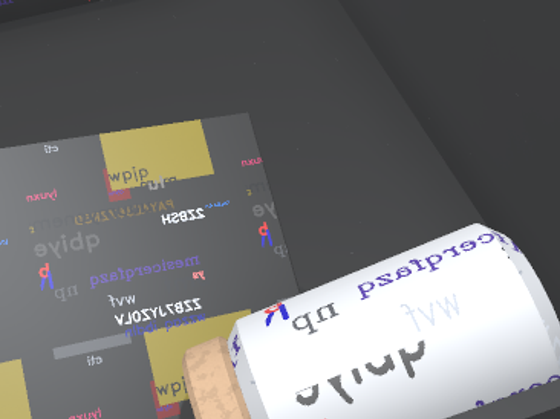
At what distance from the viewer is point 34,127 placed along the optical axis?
0.582 m

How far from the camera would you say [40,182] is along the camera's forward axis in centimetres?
35.7

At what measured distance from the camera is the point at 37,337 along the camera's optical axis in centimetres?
33.7

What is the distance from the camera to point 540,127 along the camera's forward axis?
1.358 ft

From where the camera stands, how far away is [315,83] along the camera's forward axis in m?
0.594

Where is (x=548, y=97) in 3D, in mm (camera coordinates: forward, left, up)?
(399, -113, 47)

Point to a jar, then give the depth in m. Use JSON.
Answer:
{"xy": [374, 357], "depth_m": 0.278}

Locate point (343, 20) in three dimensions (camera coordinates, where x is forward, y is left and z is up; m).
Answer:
(0.637, -0.042, 0.126)

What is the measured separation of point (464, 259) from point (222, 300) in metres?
0.102

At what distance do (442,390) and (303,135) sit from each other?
30.3cm

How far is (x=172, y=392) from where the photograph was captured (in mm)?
340

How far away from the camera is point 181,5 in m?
0.659

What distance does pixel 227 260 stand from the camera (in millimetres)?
362
